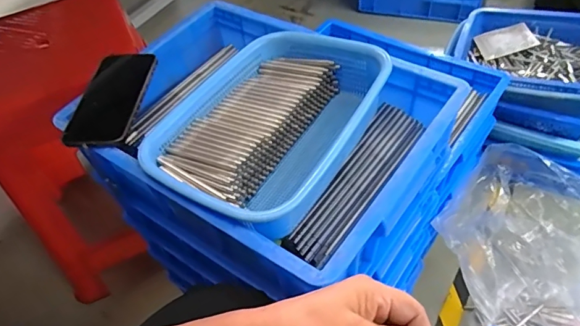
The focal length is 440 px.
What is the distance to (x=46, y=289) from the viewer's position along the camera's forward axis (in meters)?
0.98

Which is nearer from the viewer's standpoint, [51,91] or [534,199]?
[51,91]

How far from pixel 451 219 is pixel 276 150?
1.616ft

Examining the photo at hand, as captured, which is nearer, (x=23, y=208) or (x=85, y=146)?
(x=85, y=146)

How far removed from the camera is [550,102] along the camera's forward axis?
85.6 cm

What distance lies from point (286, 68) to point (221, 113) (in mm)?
115

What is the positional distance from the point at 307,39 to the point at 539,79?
0.54 m

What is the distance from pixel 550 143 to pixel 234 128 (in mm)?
725

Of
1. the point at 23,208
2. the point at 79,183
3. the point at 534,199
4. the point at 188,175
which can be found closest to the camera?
the point at 188,175

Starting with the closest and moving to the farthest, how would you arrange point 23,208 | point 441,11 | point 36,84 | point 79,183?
point 36,84
point 23,208
point 79,183
point 441,11

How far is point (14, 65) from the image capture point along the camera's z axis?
2.279 feet

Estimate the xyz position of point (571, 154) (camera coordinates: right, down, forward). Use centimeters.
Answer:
(59.6, -1.7, 92.8)

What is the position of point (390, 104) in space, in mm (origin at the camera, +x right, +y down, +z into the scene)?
(126, -73, 560)

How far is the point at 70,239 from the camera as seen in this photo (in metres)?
0.80

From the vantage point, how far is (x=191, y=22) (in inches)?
25.41

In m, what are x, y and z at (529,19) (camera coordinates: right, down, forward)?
(0.527, -0.313, 0.991)

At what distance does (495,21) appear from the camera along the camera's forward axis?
3.318 feet

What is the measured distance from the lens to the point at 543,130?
902 millimetres

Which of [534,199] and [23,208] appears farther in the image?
[534,199]

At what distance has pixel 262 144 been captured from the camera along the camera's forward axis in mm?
505

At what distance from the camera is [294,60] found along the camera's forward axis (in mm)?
605

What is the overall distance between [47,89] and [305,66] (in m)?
0.38

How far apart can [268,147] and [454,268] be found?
56.7 centimetres
